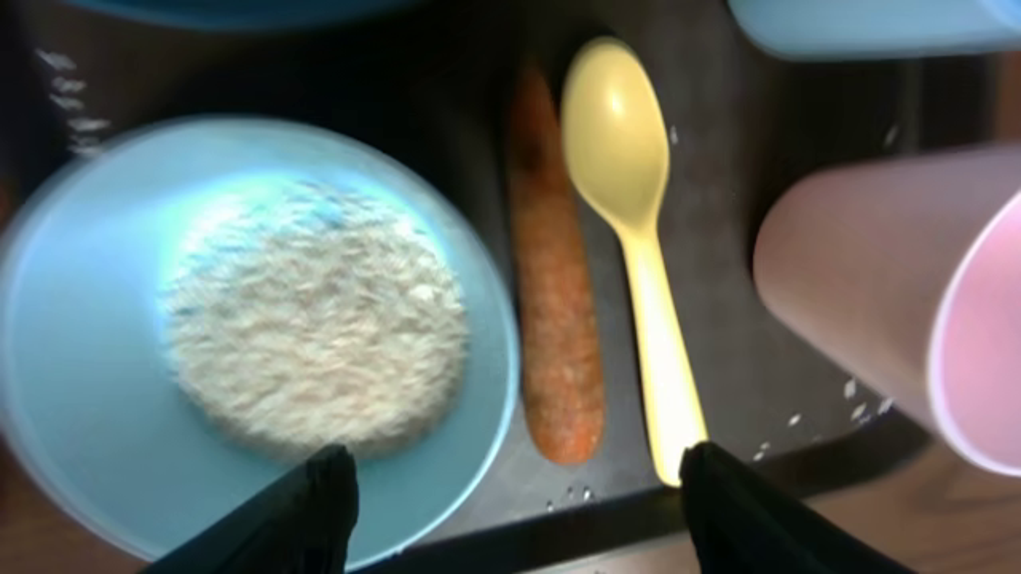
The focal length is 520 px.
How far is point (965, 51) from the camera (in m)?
0.178
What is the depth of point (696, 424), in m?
0.192
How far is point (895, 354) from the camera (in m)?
0.119
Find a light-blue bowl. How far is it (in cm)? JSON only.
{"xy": [122, 452], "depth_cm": 14.3}
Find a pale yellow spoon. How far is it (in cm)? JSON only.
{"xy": [614, 133], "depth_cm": 15.8}
